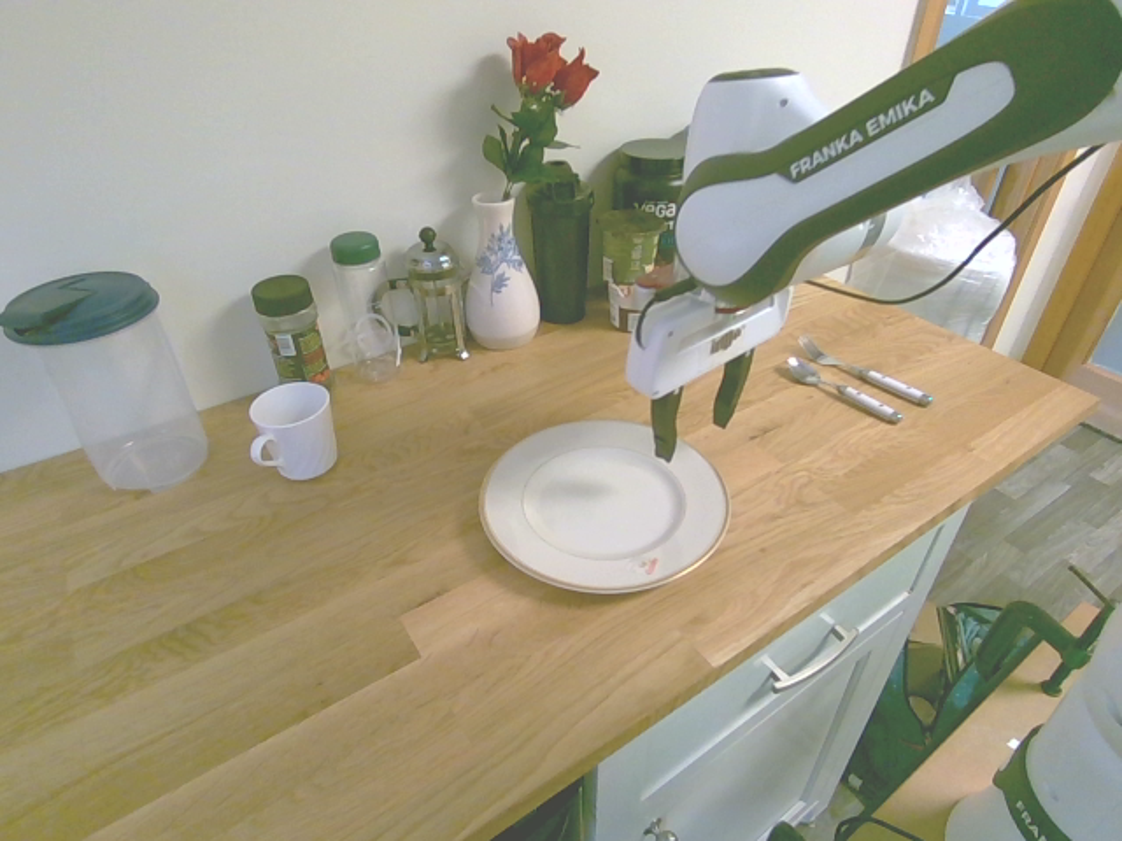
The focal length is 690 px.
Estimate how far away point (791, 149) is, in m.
0.395
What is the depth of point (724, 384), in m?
0.723
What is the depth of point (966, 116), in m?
0.329
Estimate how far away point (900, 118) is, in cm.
34.8
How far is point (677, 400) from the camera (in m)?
0.648
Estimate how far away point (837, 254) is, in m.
0.473
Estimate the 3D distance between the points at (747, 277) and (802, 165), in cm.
7.6
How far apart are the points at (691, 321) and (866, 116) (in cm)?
24.6
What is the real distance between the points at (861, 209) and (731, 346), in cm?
28.0
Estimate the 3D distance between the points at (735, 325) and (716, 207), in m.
0.221
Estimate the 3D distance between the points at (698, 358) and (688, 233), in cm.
18.5
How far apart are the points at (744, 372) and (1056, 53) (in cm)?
42.8
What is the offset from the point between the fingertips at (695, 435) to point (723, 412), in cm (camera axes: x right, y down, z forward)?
3.3, -2.4, 1.3
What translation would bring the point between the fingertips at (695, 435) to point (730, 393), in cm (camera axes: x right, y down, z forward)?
3.6, -4.4, -0.5
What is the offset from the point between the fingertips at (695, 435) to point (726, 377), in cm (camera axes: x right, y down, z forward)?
3.1, -6.1, -1.0
